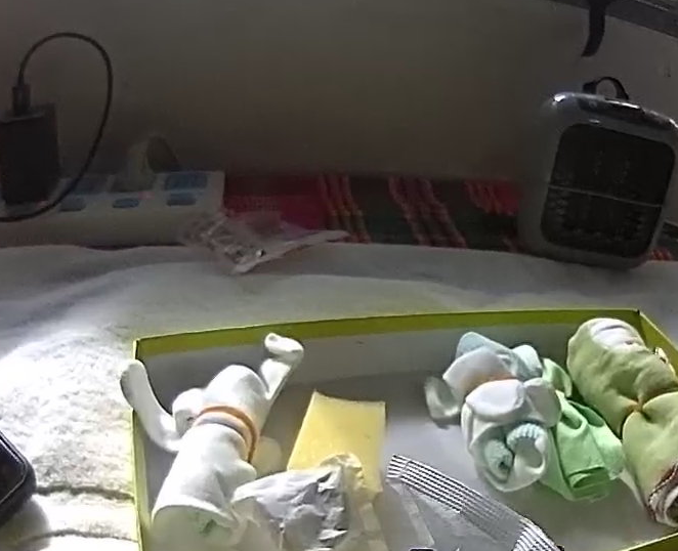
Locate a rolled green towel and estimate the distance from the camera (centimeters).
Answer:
[658,426], 24.9 centimeters

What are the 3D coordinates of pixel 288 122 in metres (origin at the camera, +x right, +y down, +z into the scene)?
(-0.048, -0.136, 0.551)

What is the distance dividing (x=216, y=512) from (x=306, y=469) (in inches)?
1.53

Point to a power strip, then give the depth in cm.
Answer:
(78,206), 43.5 cm

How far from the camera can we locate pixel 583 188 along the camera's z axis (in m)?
0.444

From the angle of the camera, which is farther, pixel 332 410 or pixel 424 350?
pixel 424 350

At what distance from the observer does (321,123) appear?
21.92 inches

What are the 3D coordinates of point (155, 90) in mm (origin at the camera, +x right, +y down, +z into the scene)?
(-162, -162, 516)

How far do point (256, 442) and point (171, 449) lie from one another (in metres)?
0.037

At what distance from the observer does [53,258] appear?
1.285 ft

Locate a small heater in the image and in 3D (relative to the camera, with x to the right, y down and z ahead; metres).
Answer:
[599, 179], at (0.189, -0.077, 0.441)

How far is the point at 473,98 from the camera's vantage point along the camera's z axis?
1.853 feet

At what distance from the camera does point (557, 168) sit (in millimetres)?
442

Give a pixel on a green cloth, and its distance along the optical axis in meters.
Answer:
(581, 461), 0.247 meters

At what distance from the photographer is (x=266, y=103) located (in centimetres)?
54.0

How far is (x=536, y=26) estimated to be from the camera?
534mm

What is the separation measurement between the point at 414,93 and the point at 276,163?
0.137 meters

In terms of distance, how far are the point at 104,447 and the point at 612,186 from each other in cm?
38.3

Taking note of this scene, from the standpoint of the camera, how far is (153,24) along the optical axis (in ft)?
1.608

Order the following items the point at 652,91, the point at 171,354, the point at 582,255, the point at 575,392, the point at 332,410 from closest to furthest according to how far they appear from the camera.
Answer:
the point at 332,410 → the point at 171,354 → the point at 575,392 → the point at 582,255 → the point at 652,91

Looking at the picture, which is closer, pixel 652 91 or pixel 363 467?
pixel 363 467

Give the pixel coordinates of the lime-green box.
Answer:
(152,527)
